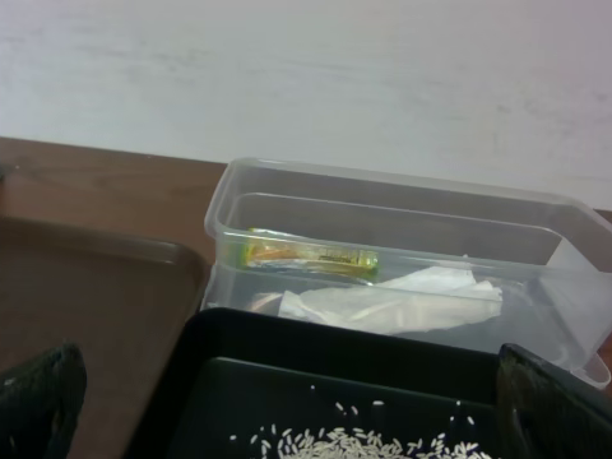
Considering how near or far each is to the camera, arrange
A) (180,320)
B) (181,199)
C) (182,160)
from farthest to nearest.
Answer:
(182,160) > (181,199) > (180,320)

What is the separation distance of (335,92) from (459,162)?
0.211 meters

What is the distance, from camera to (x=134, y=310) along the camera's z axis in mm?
332

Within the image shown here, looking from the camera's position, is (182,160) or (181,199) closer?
(181,199)

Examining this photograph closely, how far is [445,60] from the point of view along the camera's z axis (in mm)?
547

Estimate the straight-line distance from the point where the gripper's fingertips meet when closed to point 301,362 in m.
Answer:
0.217

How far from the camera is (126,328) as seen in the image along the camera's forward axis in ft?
1.028

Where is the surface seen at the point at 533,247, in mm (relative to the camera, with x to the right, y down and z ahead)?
(218, 18, 409)

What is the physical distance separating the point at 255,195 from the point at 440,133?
1.101 ft

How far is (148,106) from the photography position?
0.574m

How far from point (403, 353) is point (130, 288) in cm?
23.1

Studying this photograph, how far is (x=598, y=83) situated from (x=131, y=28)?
0.617 metres

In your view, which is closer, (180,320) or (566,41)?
(180,320)

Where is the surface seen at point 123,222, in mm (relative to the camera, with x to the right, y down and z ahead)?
(-202, -8, 445)

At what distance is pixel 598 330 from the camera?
32.3 centimetres

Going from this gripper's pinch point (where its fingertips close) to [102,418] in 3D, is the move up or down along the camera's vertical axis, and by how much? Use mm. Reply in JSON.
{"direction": "down", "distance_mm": 83}

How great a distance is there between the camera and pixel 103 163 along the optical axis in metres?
0.563

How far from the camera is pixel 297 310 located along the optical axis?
0.322m

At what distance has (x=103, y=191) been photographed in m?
0.497

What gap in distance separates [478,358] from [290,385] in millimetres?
132

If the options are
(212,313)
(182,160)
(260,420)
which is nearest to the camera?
(260,420)

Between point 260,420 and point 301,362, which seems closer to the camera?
point 260,420

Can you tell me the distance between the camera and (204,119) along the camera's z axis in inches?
22.99

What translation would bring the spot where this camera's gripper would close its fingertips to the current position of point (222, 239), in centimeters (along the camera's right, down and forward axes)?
(-4.9, -2.8, 17.0)

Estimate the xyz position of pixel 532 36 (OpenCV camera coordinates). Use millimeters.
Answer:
(284, -244, 533)

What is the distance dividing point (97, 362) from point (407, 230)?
0.947 ft

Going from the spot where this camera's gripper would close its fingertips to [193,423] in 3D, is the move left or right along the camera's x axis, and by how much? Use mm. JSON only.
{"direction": "left", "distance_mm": 66}
